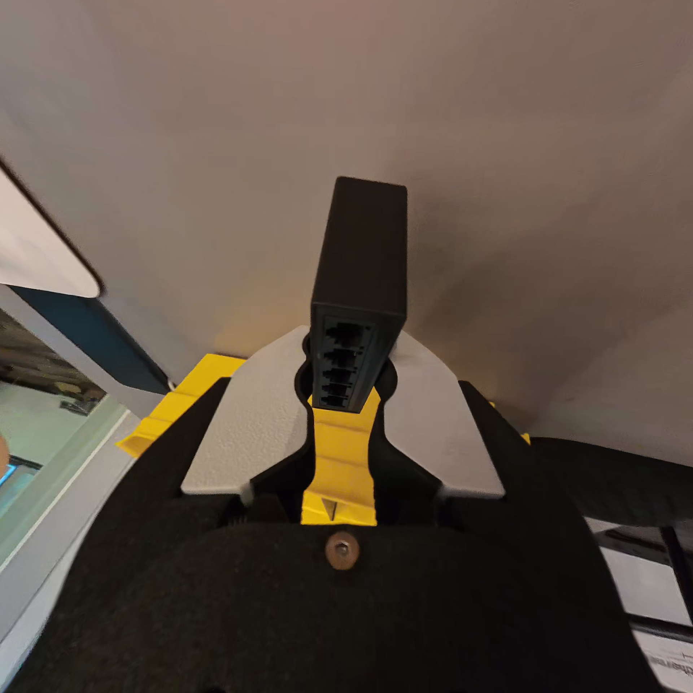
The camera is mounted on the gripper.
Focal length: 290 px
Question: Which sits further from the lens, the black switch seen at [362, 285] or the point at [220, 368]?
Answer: the point at [220, 368]

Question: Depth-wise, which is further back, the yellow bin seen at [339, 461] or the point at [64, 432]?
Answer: the point at [64, 432]

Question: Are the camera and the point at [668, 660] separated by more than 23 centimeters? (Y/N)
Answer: Y

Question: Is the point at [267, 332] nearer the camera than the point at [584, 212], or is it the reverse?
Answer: the point at [584, 212]

